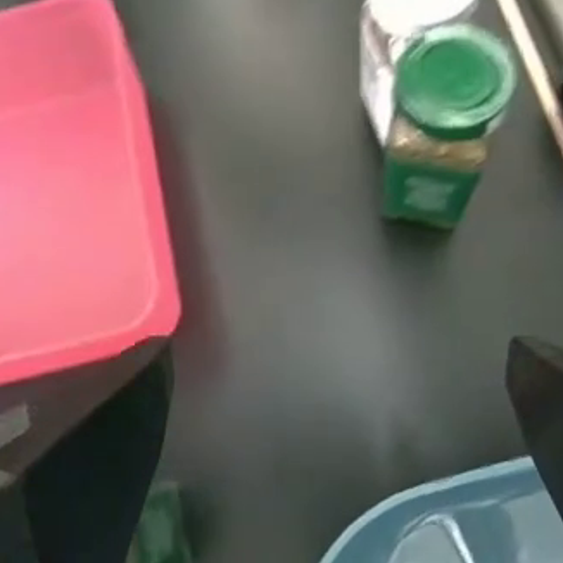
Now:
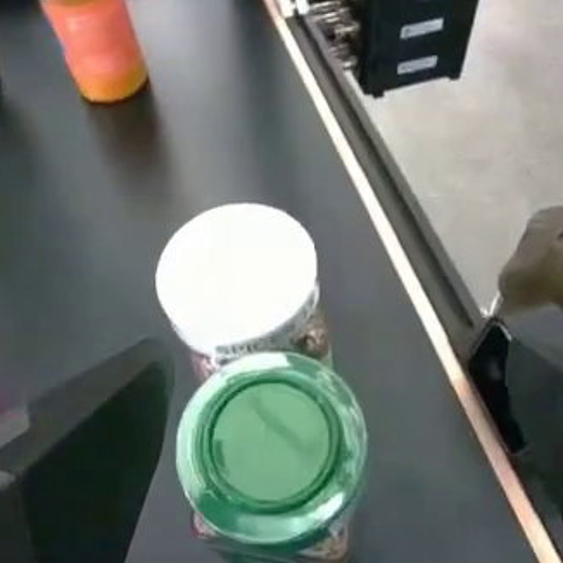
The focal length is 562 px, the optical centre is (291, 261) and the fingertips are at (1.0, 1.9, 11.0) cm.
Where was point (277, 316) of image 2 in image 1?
[450, 7]
